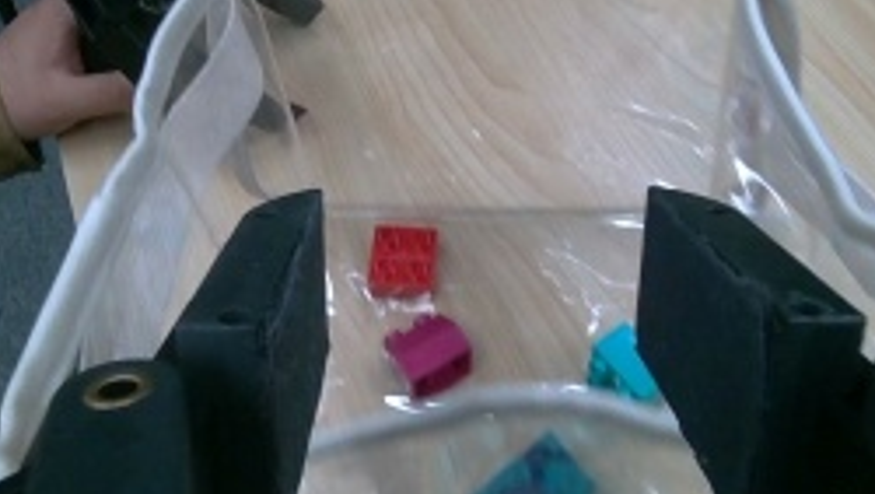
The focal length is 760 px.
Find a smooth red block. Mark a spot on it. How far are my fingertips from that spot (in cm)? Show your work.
Where the fingertips would meet: at (482, 237), depth: about 11.2 cm
Smooth red block: at (432, 355), depth: about 32.6 cm
Ahead = object depth - fingertip depth = 32.6 - 11.2 = 21.4 cm
Right of the fingertips: about -0.5 cm
Down from the fingertips: about 6.3 cm
Total distance = sqrt(ahead^2 + right^2 + down^2) = sqrt(21.4^2 + (-0.5)^2 + 6.3^2) = 22.3 cm
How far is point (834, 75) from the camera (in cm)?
41.5
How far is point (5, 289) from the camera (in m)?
1.141
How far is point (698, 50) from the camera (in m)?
0.431
